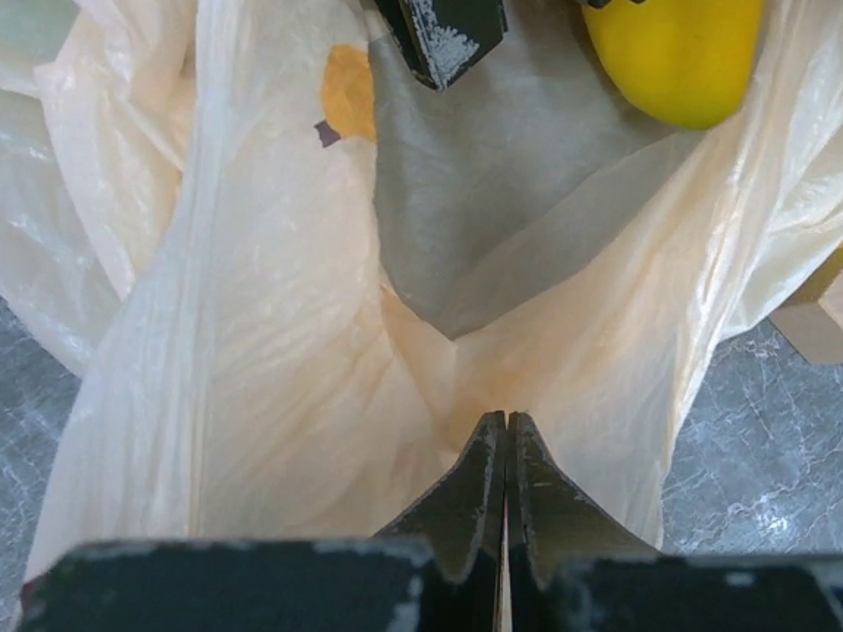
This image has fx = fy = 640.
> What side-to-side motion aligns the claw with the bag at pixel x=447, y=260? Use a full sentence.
With respect to the gripper tips, the lateral displacement of the bag at pixel x=447, y=260 is 2cm left.
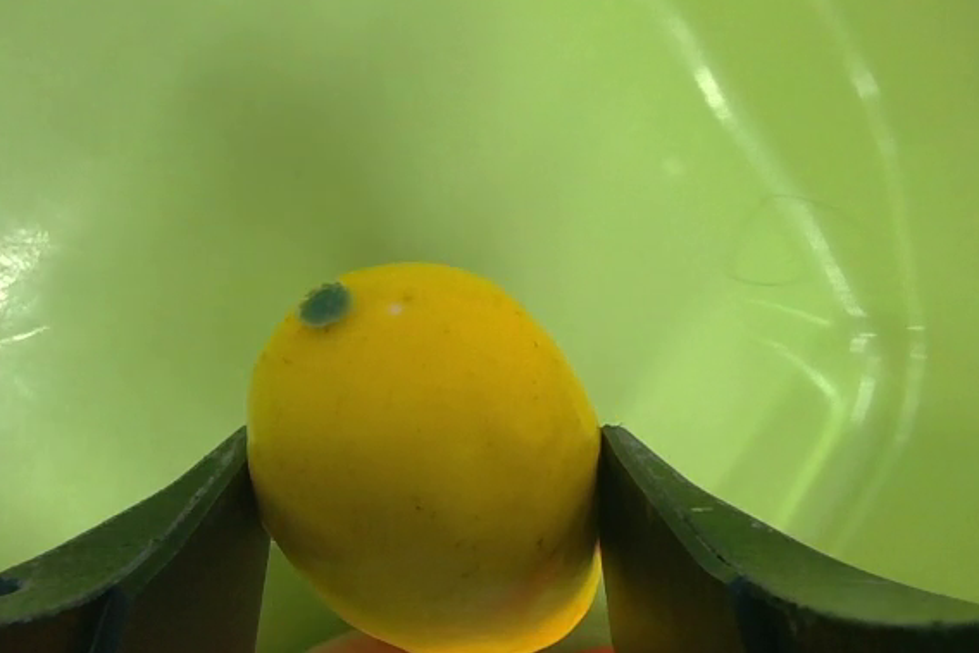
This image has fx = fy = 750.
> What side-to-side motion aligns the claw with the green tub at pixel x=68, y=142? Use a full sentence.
With respect to the gripper tips, the lateral displacement of the green tub is 8cm left.
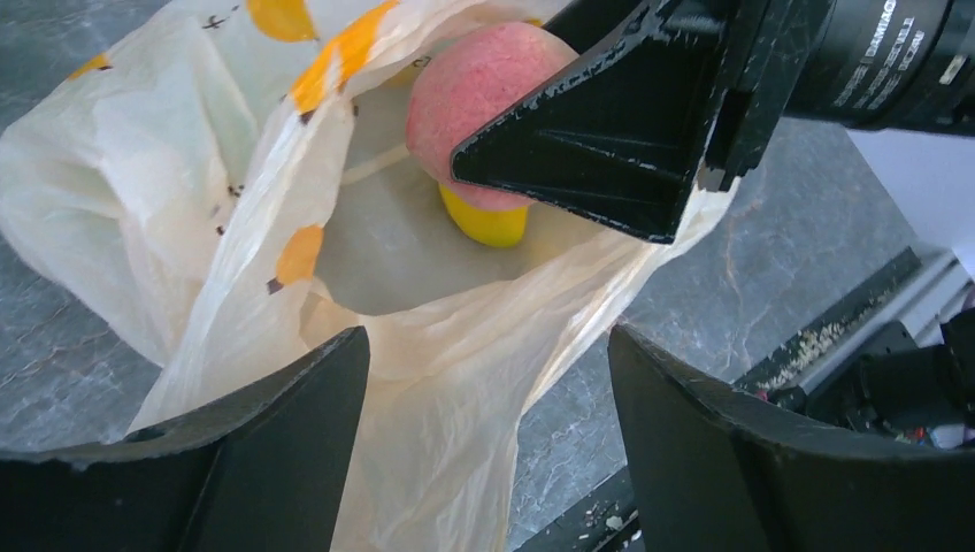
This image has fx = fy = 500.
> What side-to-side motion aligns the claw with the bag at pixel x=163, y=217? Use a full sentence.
With respect to the gripper tips, the lateral displacement of the bag is 11cm left.
